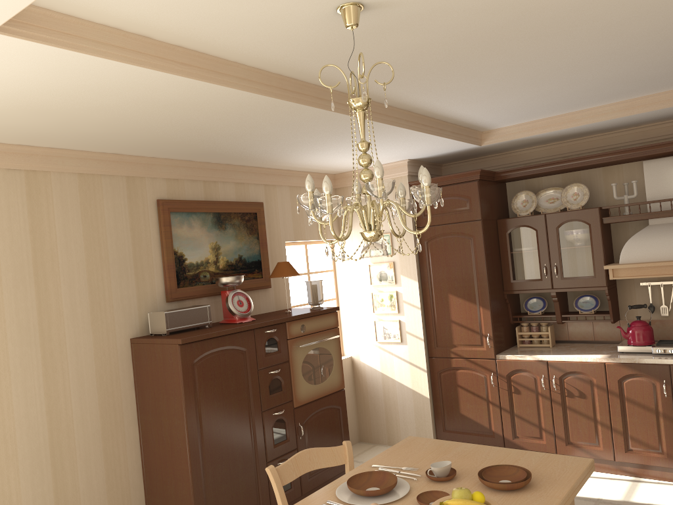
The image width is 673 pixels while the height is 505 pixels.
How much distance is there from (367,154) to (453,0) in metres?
0.64

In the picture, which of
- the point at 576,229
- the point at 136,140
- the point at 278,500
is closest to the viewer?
the point at 278,500

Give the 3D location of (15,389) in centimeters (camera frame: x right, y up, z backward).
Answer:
(-170, -72, -308)

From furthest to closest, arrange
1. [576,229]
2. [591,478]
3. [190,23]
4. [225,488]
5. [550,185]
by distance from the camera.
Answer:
[550,185] > [576,229] > [591,478] > [225,488] > [190,23]

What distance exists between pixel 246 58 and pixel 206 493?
246 cm

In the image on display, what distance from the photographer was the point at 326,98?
9.94 ft

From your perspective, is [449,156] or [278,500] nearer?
[278,500]

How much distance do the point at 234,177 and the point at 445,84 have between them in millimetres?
1901

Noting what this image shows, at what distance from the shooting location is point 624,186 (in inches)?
176

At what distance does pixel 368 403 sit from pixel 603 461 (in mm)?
2001

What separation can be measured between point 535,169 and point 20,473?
4.04m

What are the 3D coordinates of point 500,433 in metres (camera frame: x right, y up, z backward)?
(1.30, -1.44, -4.63)

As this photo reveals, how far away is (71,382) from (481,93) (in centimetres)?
290

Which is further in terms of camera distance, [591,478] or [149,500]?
[591,478]

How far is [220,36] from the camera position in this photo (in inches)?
87.1

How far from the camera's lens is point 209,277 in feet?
13.6

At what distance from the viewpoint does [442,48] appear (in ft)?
8.47

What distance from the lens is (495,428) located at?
4657 millimetres

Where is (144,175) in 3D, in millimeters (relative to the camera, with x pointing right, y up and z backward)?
(-1257, 501, -3810)

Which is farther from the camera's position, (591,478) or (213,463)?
(591,478)

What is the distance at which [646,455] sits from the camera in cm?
401

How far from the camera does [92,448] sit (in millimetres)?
3388

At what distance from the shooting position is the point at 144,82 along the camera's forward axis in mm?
2346
